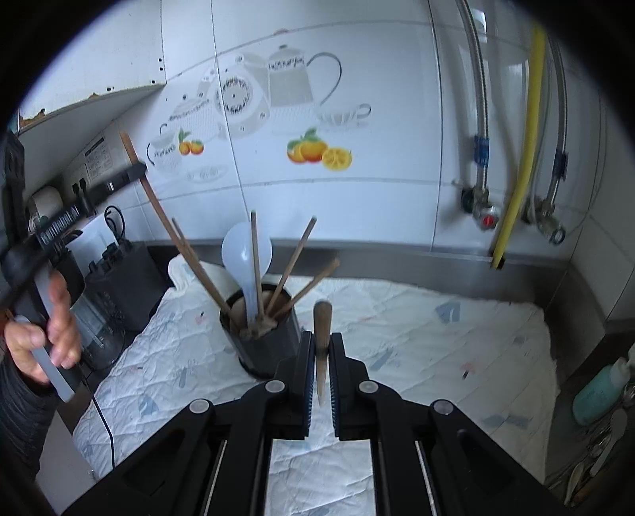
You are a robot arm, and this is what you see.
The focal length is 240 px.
- pixel (137, 404) z distance from camera: 29.4 cm.
- 3D distance between pixel (321, 266) and pixel (387, 143): 23.8 cm.
- measured depth of pixel (383, 300): 41.4 cm.
